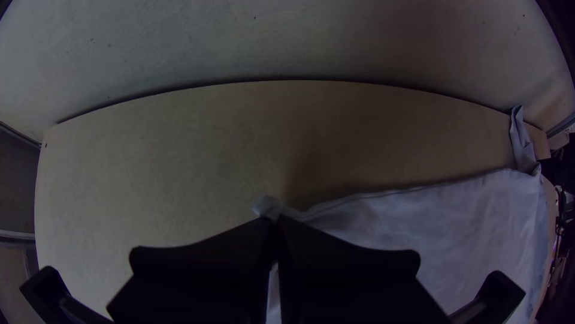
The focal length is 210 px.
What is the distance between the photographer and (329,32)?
126mm

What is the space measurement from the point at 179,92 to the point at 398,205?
0.20 meters

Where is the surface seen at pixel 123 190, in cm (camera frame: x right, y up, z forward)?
(-12.5, -2.2, 13.7)

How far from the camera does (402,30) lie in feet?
0.37

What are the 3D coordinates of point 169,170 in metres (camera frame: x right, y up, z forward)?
(-0.079, -0.005, 0.142)

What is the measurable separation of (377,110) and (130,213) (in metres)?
0.23

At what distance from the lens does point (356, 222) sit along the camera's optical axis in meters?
0.13

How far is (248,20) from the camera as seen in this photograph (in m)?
0.12

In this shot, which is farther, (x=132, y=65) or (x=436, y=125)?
(x=436, y=125)

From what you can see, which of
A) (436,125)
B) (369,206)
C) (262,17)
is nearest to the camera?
(262,17)

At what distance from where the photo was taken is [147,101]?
157mm

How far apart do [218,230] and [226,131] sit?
7.2 cm

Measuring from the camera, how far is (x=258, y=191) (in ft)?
0.46

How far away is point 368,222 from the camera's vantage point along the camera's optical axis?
5.19 inches

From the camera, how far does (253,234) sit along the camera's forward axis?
0.235 feet

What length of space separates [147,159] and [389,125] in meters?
0.20

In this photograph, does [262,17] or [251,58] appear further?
[251,58]

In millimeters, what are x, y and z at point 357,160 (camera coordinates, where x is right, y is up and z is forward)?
(63, 3, 149)

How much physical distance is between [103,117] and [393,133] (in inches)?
10.95

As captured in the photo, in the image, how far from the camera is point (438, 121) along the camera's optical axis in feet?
0.53

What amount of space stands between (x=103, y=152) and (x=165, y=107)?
0.251ft

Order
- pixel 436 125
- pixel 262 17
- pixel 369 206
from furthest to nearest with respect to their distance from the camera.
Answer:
1. pixel 436 125
2. pixel 369 206
3. pixel 262 17
